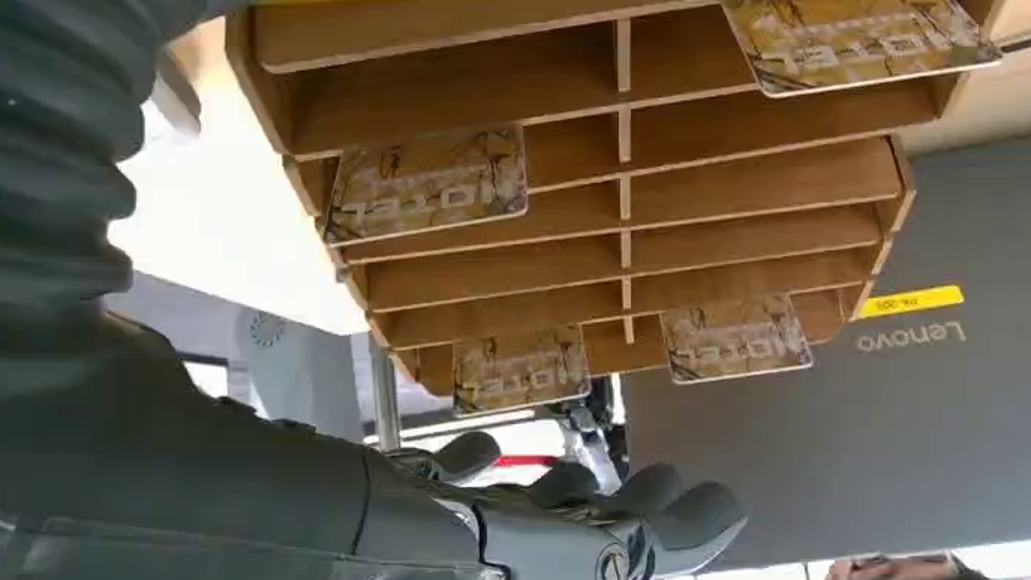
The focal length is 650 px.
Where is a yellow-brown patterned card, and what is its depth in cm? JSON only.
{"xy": [502, 381], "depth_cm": 25.7}
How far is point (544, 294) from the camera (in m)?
0.274
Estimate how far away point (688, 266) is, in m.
0.256
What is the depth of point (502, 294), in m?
0.273
